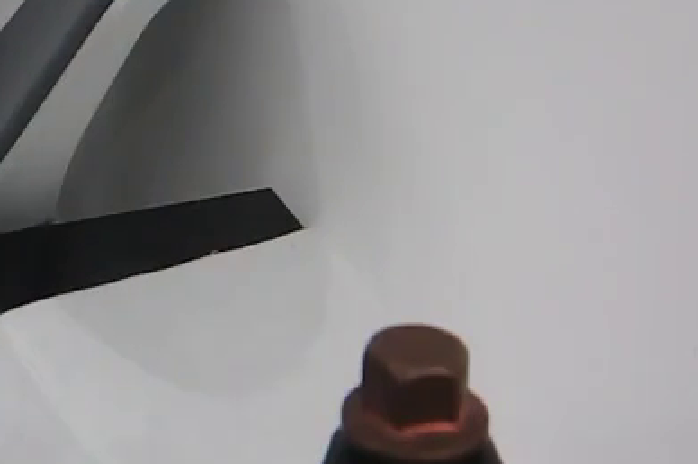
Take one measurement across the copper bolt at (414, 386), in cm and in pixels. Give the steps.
True size: about 1.6 cm
Endpoints: (414, 326), (414, 461)
Size in the image = 461 - 326 = 135 px
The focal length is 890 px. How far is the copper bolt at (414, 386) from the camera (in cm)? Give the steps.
Distance from the camera = focal length * true size / size in the image = 890 * 1.6 / 135 = 10.5 cm
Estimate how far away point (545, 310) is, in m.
0.56
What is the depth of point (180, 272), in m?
0.58
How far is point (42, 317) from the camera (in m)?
0.49
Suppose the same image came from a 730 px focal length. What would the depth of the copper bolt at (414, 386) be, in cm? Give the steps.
Distance from the camera = focal length * true size / size in the image = 730 * 1.6 / 135 = 8.7 cm
